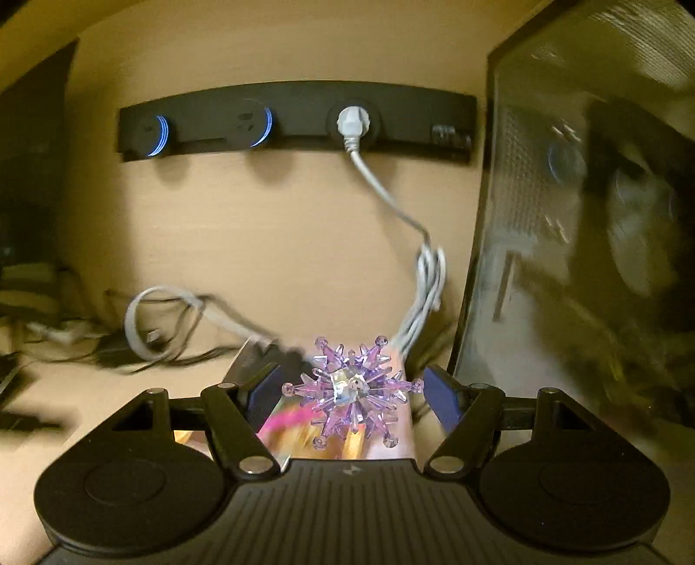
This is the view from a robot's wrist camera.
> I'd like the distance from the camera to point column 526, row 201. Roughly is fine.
226 mm
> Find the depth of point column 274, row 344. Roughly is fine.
383 mm
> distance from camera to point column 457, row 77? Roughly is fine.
305 mm
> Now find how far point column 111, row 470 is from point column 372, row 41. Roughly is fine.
416 mm
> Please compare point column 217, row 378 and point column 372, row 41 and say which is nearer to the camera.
point column 372, row 41
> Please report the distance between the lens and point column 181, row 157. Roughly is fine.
355 mm
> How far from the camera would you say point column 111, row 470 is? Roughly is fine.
44 mm
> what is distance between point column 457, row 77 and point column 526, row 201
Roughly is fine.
194 mm
